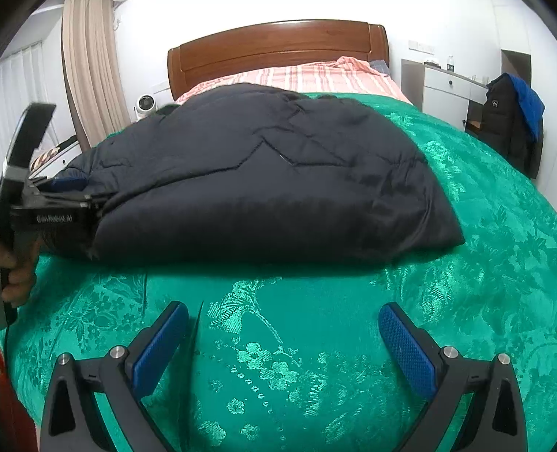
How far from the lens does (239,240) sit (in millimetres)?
124

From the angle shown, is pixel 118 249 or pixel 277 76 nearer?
pixel 118 249

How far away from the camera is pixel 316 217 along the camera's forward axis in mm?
117

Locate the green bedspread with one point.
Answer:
[499, 265]

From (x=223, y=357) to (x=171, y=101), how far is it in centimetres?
228.1

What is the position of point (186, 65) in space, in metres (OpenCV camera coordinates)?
(-0.774, -1.368, 1.436)

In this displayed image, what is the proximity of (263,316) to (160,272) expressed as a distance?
0.272ft

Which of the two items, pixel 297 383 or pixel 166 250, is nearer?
pixel 297 383

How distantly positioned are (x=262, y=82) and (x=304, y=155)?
1331 mm

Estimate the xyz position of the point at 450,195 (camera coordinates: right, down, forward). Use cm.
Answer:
(16.4, -3.2, 16.9)

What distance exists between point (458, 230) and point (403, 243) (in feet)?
0.163

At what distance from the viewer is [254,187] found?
0.120 meters

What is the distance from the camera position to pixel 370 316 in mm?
110

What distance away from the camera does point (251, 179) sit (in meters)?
0.124

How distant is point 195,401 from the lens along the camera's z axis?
0.084 m

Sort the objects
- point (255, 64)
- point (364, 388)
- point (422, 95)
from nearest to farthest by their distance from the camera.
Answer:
point (364, 388) < point (422, 95) < point (255, 64)

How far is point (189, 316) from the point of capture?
0.120 meters

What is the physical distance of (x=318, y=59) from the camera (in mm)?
1272
